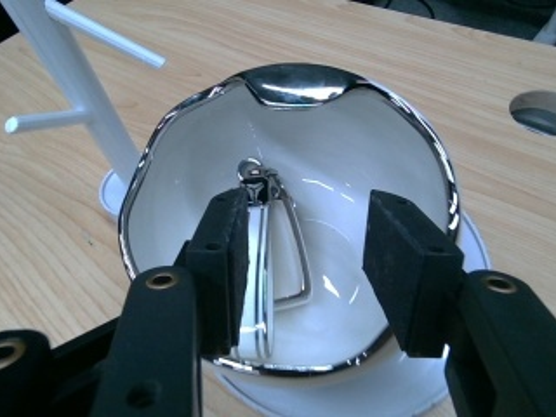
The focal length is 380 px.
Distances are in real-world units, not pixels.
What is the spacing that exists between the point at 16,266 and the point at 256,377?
0.21 m

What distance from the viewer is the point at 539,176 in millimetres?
244

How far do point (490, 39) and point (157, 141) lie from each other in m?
0.32

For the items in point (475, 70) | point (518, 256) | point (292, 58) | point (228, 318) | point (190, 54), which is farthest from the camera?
point (190, 54)

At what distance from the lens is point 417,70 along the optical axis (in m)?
0.32

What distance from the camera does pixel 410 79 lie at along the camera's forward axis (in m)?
0.32

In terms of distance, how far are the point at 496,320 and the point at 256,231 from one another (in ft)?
0.43

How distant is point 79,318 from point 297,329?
13.9cm

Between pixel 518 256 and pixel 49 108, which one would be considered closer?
pixel 518 256

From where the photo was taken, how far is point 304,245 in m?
0.20

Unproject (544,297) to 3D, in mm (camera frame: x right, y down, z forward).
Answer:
(142, 48, 199)

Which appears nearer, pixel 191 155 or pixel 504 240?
pixel 191 155

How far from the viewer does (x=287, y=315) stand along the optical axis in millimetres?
181

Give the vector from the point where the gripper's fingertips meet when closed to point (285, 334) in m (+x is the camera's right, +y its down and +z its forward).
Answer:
(-0.005, 0.051, 0.061)

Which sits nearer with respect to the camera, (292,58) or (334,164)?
(334,164)

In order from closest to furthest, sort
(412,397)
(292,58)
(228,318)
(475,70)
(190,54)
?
(228,318) → (412,397) → (475,70) → (292,58) → (190,54)

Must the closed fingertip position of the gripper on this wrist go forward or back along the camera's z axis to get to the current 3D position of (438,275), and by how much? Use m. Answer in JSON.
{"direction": "back", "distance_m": 0.039}

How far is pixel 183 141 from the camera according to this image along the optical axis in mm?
174

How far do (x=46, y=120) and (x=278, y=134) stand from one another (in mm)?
111

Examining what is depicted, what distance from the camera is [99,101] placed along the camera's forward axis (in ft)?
0.67

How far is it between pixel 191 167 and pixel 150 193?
0.03 meters

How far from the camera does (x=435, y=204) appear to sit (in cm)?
13.8

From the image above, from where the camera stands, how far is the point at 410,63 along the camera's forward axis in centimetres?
32.6

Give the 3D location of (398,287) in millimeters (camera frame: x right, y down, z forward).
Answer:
(27, 18, 84)

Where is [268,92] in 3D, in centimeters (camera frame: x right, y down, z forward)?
(-0.4, -4.4, 14.2)

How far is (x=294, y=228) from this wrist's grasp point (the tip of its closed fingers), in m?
0.08

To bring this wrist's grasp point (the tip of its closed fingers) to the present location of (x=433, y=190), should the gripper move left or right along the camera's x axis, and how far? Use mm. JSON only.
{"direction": "right", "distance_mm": 49}
